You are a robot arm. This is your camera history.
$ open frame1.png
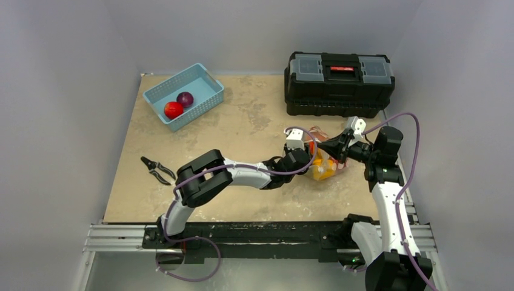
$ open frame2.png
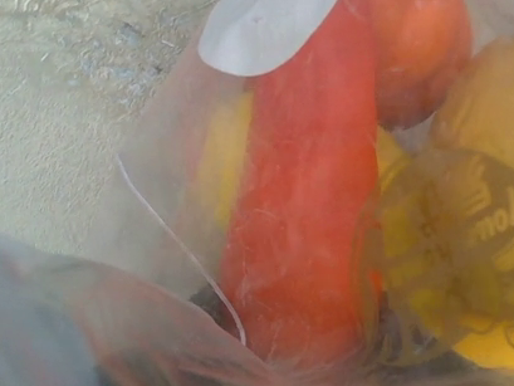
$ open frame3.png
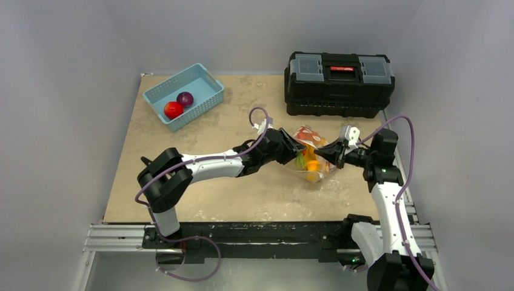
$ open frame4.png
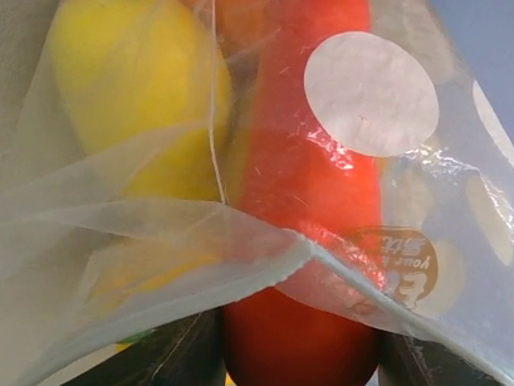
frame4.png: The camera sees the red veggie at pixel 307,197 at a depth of 5 inches.
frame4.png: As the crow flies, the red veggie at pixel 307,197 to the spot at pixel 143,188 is 3 inches.
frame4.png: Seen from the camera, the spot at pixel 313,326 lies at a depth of 5 inches.
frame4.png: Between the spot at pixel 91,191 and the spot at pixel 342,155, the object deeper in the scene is the spot at pixel 91,191.
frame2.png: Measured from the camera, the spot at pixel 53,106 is 8 inches away.
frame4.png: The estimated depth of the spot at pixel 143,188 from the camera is 8 inches.
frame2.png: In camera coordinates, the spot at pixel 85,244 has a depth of 7 inches.
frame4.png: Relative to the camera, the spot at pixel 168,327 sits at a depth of 4 inches.
